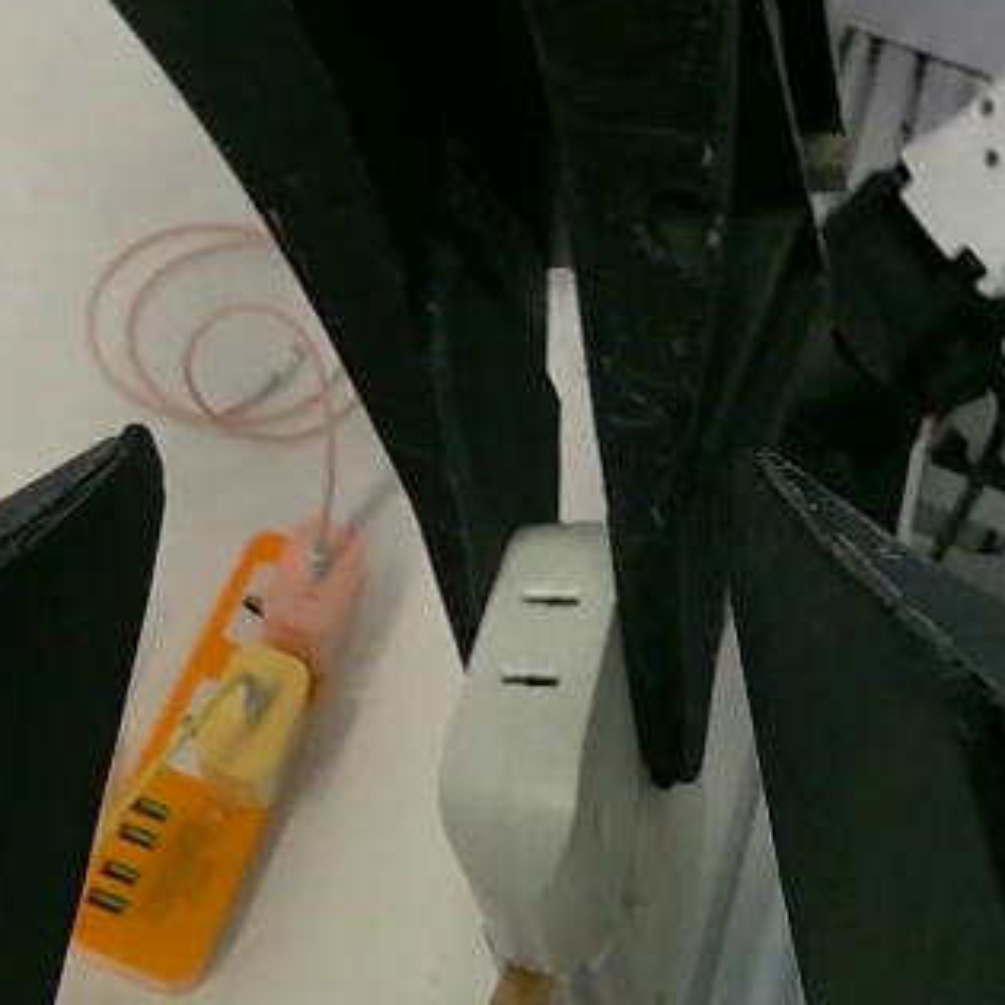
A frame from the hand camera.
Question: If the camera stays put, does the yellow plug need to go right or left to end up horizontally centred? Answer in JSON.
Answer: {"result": "right"}

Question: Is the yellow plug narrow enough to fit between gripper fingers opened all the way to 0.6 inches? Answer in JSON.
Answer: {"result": false}

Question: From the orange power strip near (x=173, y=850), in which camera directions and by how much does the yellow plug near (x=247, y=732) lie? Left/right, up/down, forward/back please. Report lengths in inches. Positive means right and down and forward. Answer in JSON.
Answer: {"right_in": 1.1, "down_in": -1.7, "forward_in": -0.4}

